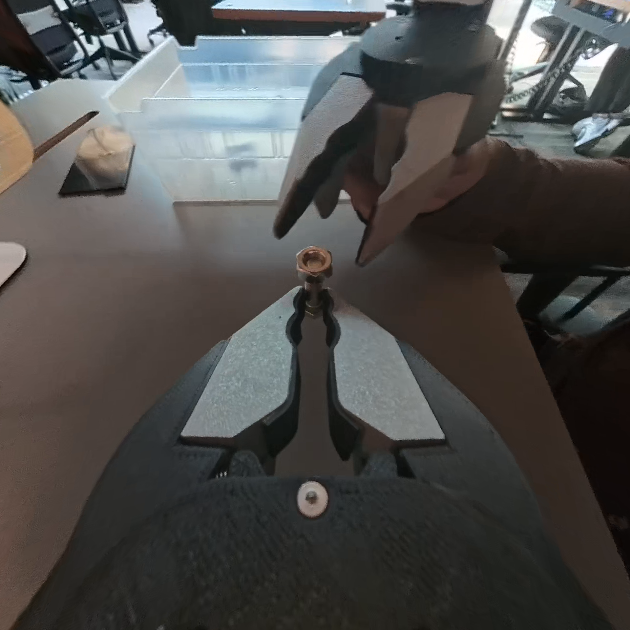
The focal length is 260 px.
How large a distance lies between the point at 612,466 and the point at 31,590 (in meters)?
0.404

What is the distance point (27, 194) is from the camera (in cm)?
31.8

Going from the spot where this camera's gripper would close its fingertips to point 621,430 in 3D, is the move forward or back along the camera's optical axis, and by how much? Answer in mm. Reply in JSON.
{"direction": "forward", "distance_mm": 74}

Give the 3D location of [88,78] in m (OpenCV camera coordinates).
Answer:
(-2.344, -2.453, 2.739)

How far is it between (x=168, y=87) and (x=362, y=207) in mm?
310

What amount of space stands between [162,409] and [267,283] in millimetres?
181

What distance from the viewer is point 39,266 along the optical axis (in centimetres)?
25.4

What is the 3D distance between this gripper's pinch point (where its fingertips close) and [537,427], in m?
0.173

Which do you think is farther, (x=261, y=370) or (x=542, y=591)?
(x=261, y=370)

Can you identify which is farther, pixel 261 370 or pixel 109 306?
pixel 109 306

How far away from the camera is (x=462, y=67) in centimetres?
13.0

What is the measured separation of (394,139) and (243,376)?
16.7cm

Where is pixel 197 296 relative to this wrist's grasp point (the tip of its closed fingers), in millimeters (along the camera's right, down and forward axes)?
(-104, -2, 82)

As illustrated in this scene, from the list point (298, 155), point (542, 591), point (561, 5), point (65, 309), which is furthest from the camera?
point (561, 5)

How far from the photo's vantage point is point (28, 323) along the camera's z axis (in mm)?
218

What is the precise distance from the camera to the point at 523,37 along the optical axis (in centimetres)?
273.8

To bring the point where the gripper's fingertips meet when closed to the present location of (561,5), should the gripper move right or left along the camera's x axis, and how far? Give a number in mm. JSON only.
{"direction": "right", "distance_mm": 1530}

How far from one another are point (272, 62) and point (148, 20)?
5440 millimetres

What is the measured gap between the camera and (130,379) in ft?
0.629

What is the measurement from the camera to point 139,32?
11.375 feet

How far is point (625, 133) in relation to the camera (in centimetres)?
208.7

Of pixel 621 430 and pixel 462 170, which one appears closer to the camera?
pixel 462 170

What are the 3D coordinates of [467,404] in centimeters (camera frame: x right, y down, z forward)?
(4.2, 2.5, 7.2)

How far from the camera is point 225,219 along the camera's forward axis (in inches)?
11.66

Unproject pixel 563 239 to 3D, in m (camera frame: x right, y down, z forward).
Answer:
(0.255, -0.078, 0.271)

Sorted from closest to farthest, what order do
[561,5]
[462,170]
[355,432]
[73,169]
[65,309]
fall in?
[355,432] < [462,170] < [65,309] < [73,169] < [561,5]

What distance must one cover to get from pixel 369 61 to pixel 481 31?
0.059 meters
